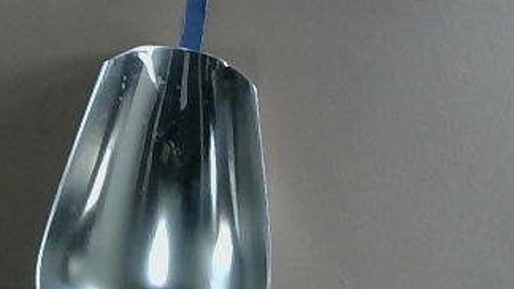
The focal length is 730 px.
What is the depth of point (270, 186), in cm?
34.8
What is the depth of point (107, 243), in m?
0.316
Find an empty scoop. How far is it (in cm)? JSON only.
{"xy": [154, 232], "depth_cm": 31.9}
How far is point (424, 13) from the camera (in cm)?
34.7
